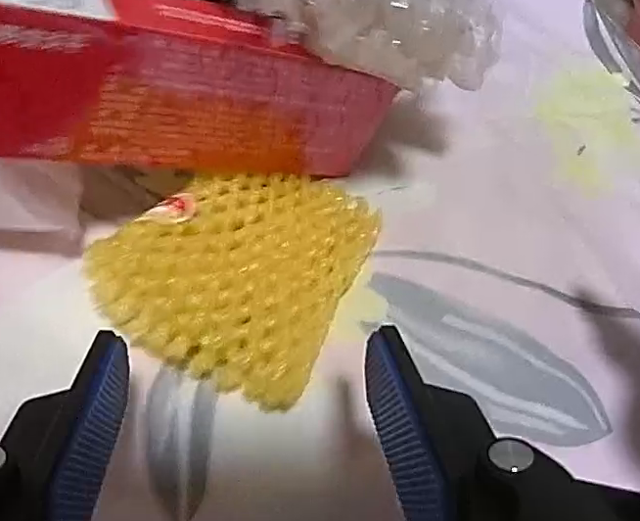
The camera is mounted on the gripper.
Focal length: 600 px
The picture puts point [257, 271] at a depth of 16.7 cm.
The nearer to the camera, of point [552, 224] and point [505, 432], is point [505, 432].
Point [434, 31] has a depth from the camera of 16.5 cm.
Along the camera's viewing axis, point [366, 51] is 16.0 cm out.
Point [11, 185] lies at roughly 15.8 cm from the camera.
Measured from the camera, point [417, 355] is 17.6 cm away.
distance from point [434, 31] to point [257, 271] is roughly 8.6 cm
